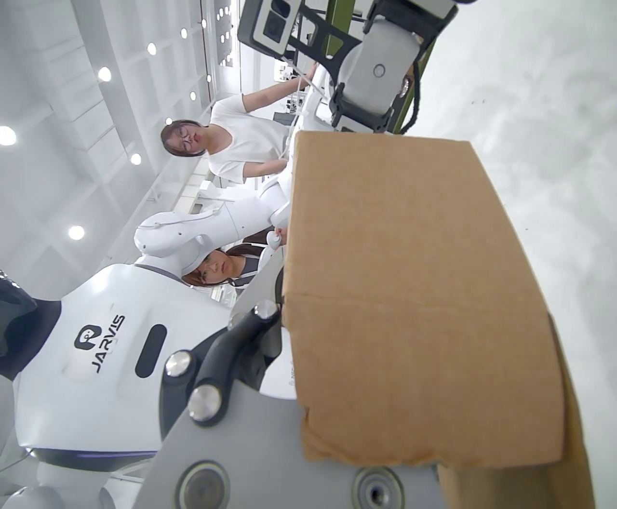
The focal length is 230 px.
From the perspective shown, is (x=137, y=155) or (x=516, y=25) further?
(x=137, y=155)

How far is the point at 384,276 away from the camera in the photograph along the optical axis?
0.219ft

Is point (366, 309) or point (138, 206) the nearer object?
point (366, 309)

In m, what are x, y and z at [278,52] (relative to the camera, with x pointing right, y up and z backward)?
(-0.019, 0.161, -0.182)

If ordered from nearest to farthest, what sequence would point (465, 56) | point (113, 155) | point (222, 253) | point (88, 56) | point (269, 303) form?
point (269, 303), point (465, 56), point (222, 253), point (88, 56), point (113, 155)

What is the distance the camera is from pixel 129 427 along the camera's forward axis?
0.26 metres

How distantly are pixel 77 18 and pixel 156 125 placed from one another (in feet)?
7.39

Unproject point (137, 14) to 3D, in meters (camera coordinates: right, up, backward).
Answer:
(-3.101, 4.383, -3.824)

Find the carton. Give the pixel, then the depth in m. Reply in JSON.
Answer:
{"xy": [409, 289], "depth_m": 0.065}

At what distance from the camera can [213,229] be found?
1.644 ft

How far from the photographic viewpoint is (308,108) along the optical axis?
0.32m

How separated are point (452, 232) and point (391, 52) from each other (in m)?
0.16

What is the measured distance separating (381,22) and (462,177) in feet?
0.45

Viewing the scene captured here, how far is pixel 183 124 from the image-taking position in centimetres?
102.7

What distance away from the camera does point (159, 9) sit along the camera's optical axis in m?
4.27

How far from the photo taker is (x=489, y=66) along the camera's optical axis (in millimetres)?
292

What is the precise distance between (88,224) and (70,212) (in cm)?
39.2

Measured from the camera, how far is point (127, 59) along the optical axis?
3945mm
